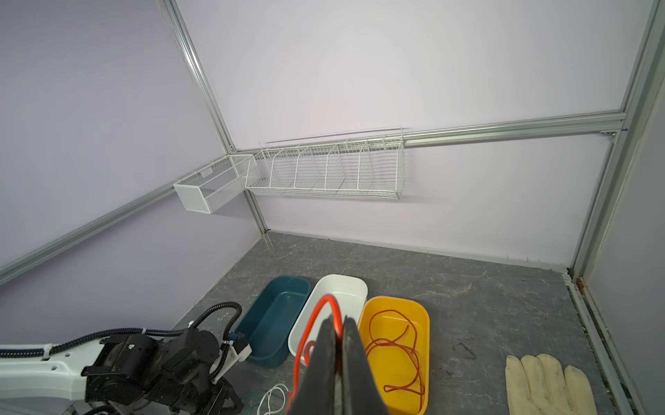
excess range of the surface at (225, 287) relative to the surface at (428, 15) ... 0.363 m
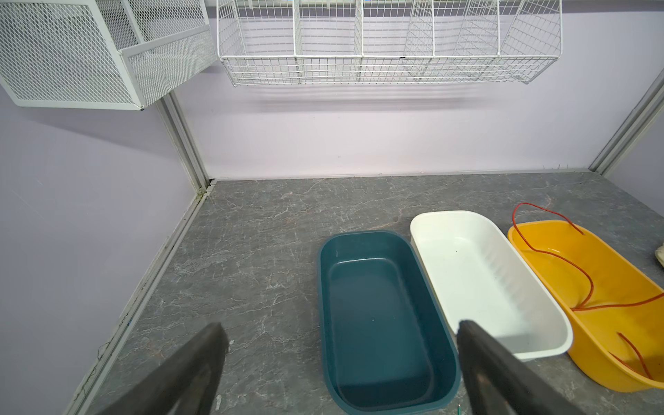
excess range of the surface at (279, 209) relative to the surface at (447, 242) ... 0.087 m
